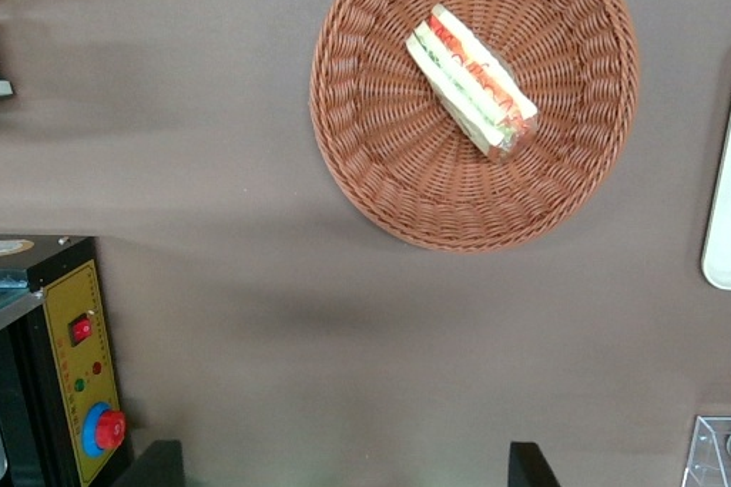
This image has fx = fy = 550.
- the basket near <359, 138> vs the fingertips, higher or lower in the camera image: Higher.
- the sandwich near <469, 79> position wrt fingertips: Right: 3.1 inches, up: 6.4 inches and forward: 12.7 inches.
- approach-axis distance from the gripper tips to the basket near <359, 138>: 16.1 inches.
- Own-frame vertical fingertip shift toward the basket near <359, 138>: Up.
